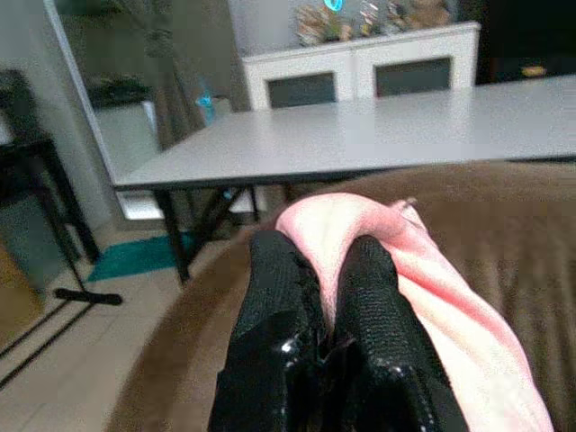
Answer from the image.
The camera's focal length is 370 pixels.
Q: Which one is more in the foreground, point 163,378 or the pink fabric at 431,271?
A: the pink fabric at 431,271
Q: What's farther from the viewpoint: point 525,184 or point 345,66?
A: Point 345,66, by depth.
Q: Point 408,17 nearer to the lens than point 451,340?
A: no
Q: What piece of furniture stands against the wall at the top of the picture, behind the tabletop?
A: Cabinet
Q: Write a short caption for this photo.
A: Gripper holding a cloth near a table
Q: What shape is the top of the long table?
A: Rectangular
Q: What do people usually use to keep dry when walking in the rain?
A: An umbrella
Q: I want to know how far point 533,301 is from the camera. I need it in cm.
A: Estimated at 41.1cm.
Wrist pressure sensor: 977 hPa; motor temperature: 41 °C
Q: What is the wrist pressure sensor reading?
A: The wrist pressure sensor reads 977 hPa.
